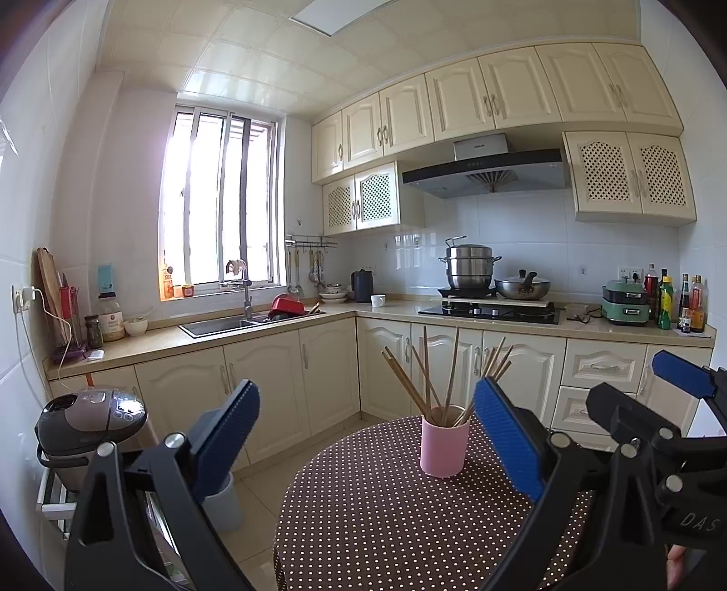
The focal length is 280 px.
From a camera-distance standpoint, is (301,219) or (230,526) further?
(301,219)

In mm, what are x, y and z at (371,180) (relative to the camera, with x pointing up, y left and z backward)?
(898, -43, -1889)

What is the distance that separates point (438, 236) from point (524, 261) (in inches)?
25.04

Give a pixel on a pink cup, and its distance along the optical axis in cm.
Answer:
(444,446), 38.1 cm

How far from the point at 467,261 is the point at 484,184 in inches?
19.10

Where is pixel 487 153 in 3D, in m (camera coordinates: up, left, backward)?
(0.835, -0.673, -1.275)

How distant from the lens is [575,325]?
99.6cm

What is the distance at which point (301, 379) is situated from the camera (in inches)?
58.29

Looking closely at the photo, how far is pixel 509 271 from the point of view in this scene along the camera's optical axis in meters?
1.588

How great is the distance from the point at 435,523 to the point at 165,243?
1.889 m

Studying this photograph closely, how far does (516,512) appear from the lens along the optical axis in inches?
10.58

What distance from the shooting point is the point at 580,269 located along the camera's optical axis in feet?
4.190

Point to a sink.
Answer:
[218, 325]

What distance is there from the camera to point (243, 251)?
1.877 metres

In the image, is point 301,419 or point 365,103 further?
point 365,103

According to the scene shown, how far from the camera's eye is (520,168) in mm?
1097

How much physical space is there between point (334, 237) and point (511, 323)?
1682mm

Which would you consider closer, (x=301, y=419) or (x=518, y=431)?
(x=518, y=431)

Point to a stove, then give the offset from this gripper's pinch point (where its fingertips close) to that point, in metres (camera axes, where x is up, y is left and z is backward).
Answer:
[491, 312], offset (-0.003, -0.642, -1.193)

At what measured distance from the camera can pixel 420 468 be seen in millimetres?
403

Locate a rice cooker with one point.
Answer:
(86, 428)
